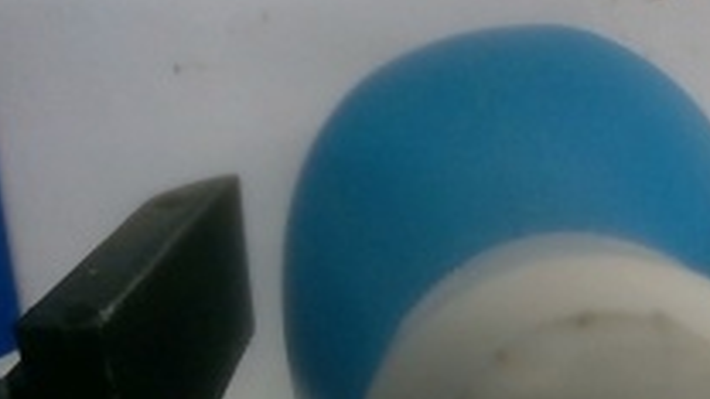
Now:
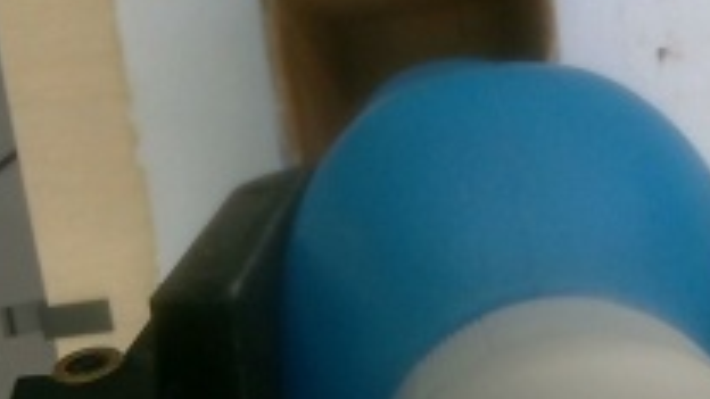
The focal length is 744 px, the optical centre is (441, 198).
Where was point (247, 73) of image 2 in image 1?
out of view
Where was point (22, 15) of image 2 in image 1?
out of view
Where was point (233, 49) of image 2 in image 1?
out of view
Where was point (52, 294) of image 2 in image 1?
out of view
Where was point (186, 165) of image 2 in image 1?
out of view
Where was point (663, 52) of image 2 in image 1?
out of view
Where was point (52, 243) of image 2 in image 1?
out of view
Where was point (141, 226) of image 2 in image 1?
out of view
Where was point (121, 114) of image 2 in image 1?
out of view
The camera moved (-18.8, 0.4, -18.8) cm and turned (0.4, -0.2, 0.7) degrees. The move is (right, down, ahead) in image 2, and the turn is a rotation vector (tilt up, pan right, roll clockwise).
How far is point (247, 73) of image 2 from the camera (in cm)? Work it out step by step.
Same point in image 1: out of view, so can't triangulate
Depth by eye ~ 42.9 cm
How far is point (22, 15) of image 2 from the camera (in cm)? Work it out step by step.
Same point in image 1: out of view, so can't triangulate
Depth by eye ~ 44.0 cm
